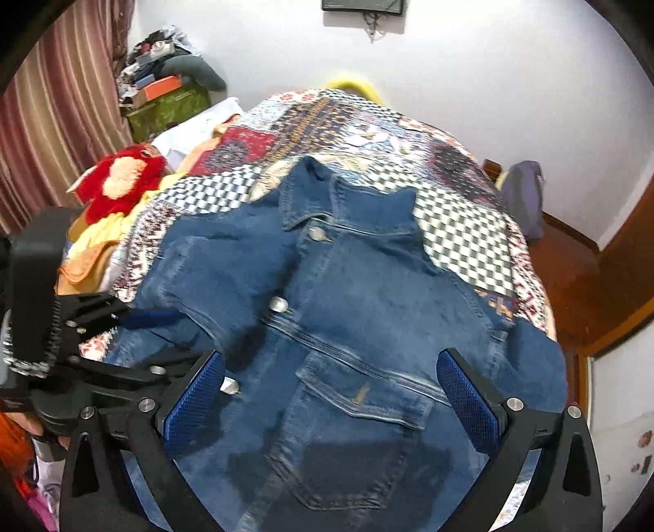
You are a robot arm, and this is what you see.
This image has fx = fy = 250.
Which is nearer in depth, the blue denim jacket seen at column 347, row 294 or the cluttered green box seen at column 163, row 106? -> That would be the blue denim jacket.
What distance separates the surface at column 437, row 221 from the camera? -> I'd say 36.9 centimetres.
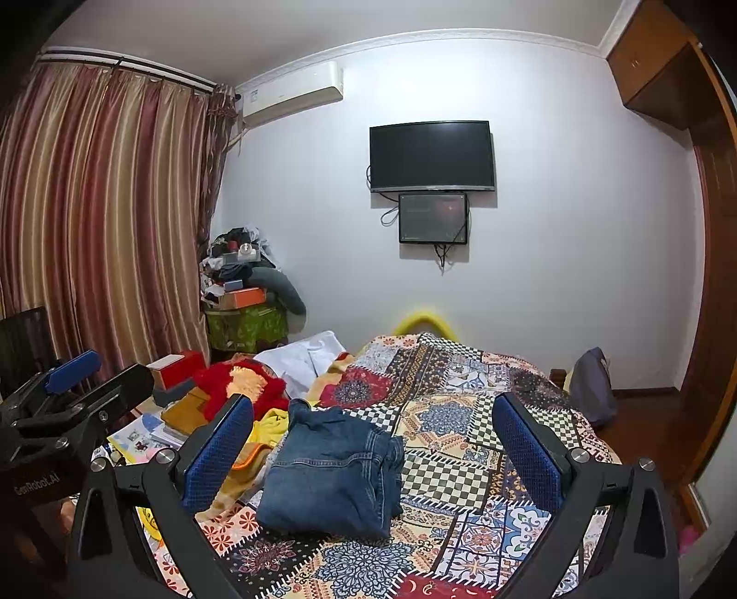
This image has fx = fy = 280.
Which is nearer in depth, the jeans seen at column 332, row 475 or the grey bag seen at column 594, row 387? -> That would be the jeans.
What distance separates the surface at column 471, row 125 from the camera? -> I'd say 132.4 centimetres.
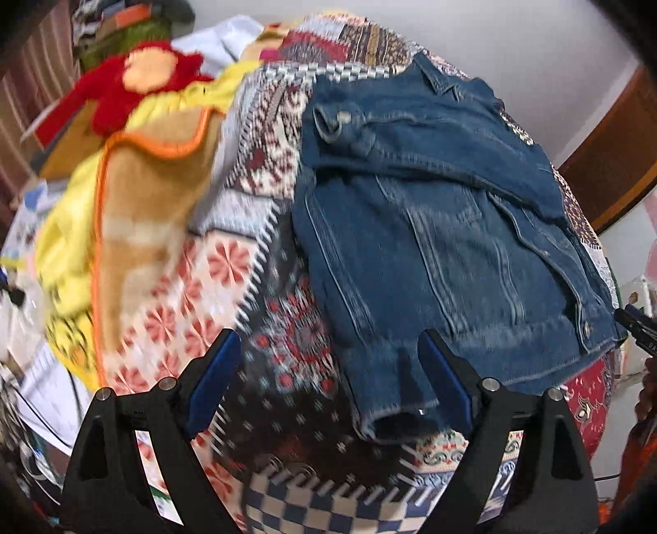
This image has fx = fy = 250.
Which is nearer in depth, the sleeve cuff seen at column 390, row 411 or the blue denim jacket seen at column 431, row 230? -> That would be the sleeve cuff.
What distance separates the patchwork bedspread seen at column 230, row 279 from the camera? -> I'd say 21.4 centimetres.
